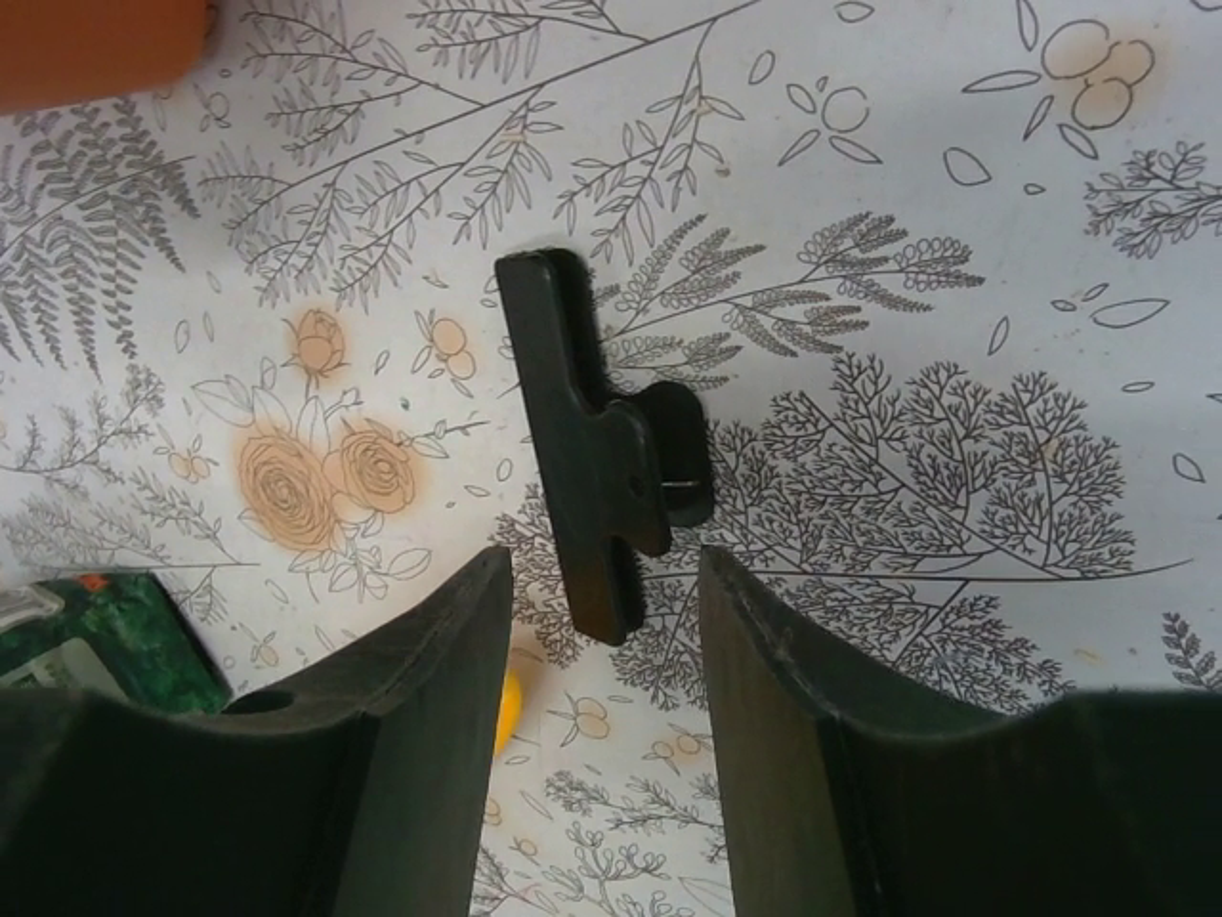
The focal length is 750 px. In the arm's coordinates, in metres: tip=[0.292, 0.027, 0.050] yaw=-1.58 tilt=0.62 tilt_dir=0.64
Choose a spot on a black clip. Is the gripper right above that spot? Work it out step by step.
Black clip: pixel (625, 469)
Where the gripper would land: (645, 517)
Gap right in the picture ≈ -0.006 m
Gap up in the picture ≈ 0.010 m
Picture right, in the arm's axes = (cos(yaw), sin(yaw)) = (cos(-1.58), sin(-1.58)) = (-0.009, -1.000)
Picture up, in the arm's axes = (-sin(yaw), cos(yaw)) = (1.000, -0.009)
Move = gap right × picture right + gap up × picture up = -0.006 × (-0.009, -1.000) + 0.010 × (1.000, -0.009) = (0.010, 0.006) m
Goal = tip + move = (0.292, 0.027) + (0.010, 0.006) = (0.302, 0.033) m
Length of the move = √(0.010² + 0.006²) = 0.012 m
Lined up (within 0.02 m)? 0.012 < 0.02, so yes
